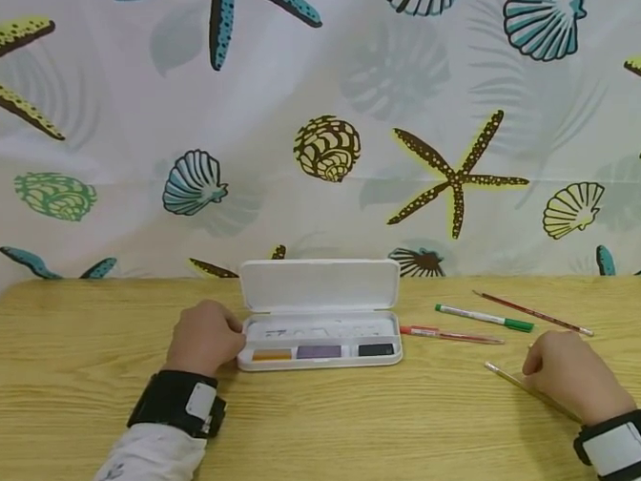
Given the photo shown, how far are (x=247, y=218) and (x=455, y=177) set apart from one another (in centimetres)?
28.8

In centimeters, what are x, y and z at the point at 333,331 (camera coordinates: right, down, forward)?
(1.9, 13.4, 64.0)

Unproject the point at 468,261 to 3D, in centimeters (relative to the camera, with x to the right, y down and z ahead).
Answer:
(22.6, 3.5, 70.9)

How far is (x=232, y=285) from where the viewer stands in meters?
0.751

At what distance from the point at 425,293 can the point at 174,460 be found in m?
0.401

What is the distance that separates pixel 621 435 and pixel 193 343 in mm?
406

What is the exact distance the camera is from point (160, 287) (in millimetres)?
752

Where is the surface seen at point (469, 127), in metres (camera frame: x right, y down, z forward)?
(0.184, -0.157, 0.573)

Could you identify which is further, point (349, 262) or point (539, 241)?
point (539, 241)

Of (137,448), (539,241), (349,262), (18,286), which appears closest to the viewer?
(137,448)

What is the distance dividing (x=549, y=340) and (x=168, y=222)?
51.3cm

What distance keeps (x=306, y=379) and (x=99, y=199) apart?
14.34 inches

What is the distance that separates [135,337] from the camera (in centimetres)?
66.5

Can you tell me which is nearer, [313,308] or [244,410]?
[244,410]

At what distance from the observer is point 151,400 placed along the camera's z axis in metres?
0.454

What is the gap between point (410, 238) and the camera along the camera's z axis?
68.4 centimetres

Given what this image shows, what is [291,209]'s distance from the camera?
666 mm

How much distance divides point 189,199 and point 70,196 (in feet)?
0.502

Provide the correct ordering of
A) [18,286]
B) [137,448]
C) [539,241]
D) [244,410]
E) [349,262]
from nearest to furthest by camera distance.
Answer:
[137,448] → [244,410] → [349,262] → [539,241] → [18,286]

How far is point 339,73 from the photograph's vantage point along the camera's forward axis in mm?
542

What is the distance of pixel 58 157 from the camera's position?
62.6cm

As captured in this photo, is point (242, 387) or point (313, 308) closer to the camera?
point (242, 387)

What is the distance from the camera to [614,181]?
24.10 inches
